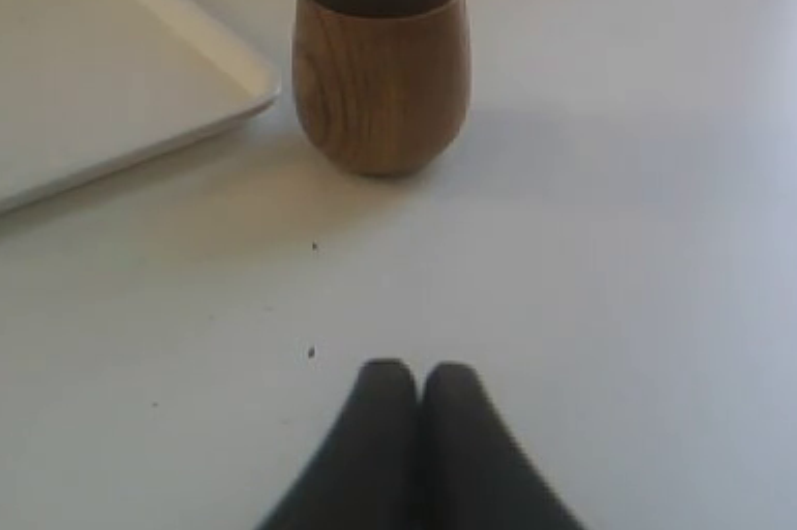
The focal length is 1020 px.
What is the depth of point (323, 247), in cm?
42.2
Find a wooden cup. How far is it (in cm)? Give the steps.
Position in the image: (379, 71)
Edge pixels: (292, 64), (468, 64)
Span in the image = 468 − 292 = 176 px
Actual span ≈ 7.7 cm
Depth = focal length × actual span / span in the image = 1020 × 7.7 / 176 = 44.6 cm
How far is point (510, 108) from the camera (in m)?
0.52
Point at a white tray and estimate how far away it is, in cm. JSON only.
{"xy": [3, 73], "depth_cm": 52.3}
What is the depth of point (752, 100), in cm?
52.8
